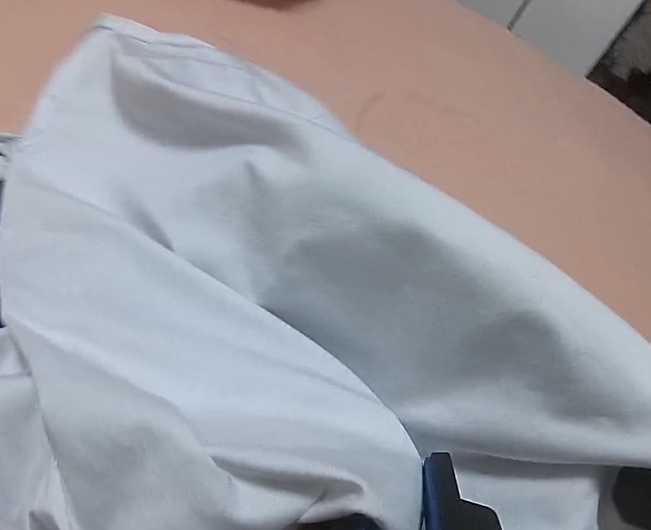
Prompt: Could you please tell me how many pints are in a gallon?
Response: There are eight pints in a gallon.

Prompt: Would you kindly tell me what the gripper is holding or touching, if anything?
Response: The gripper appears to be touching white fabric, though it isn't clear whether it is gripping it.

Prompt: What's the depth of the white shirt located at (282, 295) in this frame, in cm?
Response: ~14.3 centimetres

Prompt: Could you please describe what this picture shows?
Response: A rumpled piece of white fabric, possibly a garment, lies on a smooth peach-coloured surface, with dark gripper parts visible along the bottom edge.

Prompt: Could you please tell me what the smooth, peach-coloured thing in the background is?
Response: It looks like a flat surface with a curved edge, perhaps a tabletop, on which the fabric is lying.

